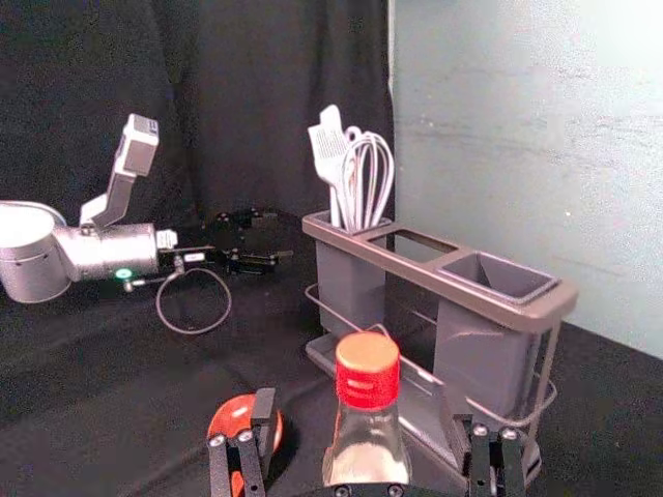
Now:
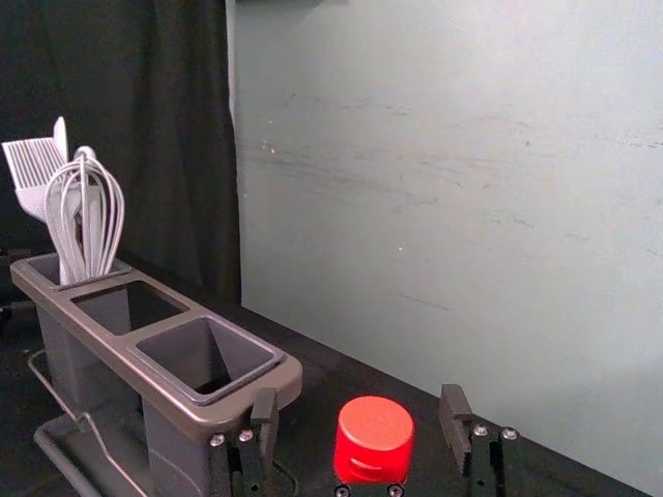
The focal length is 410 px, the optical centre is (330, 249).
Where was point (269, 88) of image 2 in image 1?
[429, 64]
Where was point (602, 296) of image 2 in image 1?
out of view
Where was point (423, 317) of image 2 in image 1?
[591, 283]
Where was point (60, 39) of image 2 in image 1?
[256, 42]
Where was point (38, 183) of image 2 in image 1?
[333, 155]
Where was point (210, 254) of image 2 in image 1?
hidden
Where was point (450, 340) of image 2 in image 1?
[623, 306]
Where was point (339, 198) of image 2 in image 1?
[501, 166]
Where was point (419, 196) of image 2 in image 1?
[593, 160]
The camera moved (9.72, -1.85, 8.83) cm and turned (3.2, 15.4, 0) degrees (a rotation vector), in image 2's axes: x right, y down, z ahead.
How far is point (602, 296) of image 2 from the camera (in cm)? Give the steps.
Same point in image 1: out of view, so can't triangulate
Depth ≈ 59.1 cm
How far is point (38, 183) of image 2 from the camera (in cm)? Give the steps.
Same point in image 1: (333, 155)
Lens distortion: small
Without the rotation = (333, 155) rotated by (-3.2, -15.4, 0) degrees = (221, 176)
Disparity in x = 221 − 38 = 183 px
Pixels from centre = 221 − 330 = -109 px
Depth = (focal length × move right − pixels from centre × move ahead) / disparity = (410 × 9.72 − (-109) × 8.83) / 183 = (3985.2 − (-962.47)) / 183 = 4947.67 / 183 = 27.0 cm
